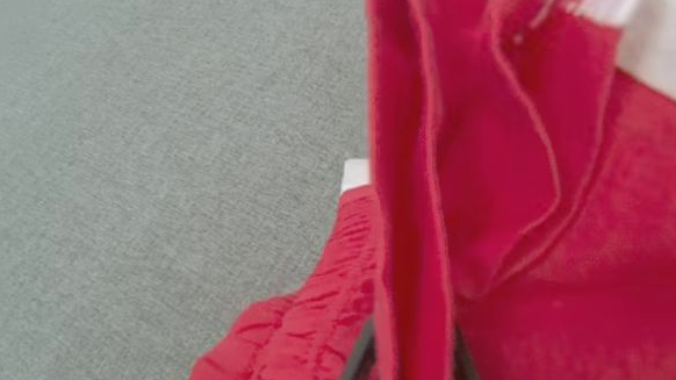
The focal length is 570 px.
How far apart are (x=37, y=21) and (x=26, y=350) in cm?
25.2

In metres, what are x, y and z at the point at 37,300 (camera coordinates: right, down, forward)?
(-0.121, 0.045, 0.237)

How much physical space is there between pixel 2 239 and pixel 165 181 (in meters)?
0.098

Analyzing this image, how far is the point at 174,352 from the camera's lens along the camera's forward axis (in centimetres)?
18.5

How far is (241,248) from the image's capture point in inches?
7.66

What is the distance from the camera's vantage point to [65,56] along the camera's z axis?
0.343 metres

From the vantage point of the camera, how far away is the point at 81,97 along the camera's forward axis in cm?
30.7

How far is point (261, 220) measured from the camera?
0.646 ft

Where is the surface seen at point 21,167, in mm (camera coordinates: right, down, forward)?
(-155, -9, 301)

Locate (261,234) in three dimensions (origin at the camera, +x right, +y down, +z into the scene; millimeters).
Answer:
(-26, 15, 193)

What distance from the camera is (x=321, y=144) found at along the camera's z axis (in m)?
0.203

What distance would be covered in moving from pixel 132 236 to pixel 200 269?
42 mm

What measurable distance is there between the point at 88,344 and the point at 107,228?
0.050 metres

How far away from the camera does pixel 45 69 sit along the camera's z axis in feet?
1.147

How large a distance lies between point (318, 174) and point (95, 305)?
0.098 metres

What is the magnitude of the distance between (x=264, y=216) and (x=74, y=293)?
87 mm

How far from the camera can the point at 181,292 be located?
19.7cm

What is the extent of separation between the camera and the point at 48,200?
27.1 cm
